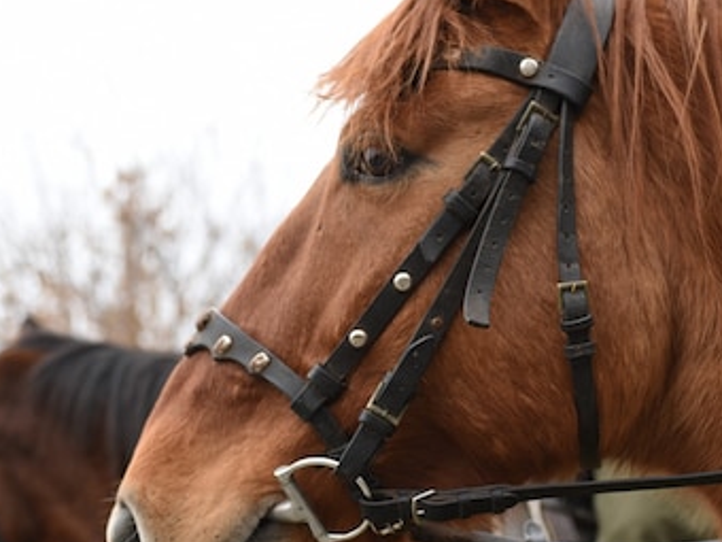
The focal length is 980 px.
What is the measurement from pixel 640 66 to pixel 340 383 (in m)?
0.77

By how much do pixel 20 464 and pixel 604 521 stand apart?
2.39m

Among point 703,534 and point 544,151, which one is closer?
point 544,151

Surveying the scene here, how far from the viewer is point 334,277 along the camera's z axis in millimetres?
1819

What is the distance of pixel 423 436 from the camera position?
1.79m

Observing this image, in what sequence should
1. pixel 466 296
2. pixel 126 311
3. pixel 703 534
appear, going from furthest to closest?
1. pixel 126 311
2. pixel 703 534
3. pixel 466 296

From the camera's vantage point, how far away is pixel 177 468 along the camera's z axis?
1787 mm

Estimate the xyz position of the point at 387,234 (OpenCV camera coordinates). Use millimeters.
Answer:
(48, -64, 1785)

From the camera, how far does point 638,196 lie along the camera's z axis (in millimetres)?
1713

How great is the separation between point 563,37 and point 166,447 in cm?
105

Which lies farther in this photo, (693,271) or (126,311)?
(126,311)

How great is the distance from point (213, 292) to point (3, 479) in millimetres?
6580

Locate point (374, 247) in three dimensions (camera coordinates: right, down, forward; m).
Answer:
(0.03, -0.04, 1.79)

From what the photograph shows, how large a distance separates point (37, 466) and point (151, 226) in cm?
679

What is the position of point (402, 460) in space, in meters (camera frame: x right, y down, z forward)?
(0.08, 0.35, 1.79)

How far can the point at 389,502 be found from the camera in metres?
1.73

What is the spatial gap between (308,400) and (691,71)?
2.93 feet

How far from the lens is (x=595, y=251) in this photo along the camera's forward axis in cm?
169

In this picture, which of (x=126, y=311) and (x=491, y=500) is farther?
(x=126, y=311)

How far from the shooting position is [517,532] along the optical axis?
10.7 feet

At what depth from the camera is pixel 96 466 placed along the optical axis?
12.2ft

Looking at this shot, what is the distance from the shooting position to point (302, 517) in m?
1.75

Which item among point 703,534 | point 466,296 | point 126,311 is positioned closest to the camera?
point 466,296
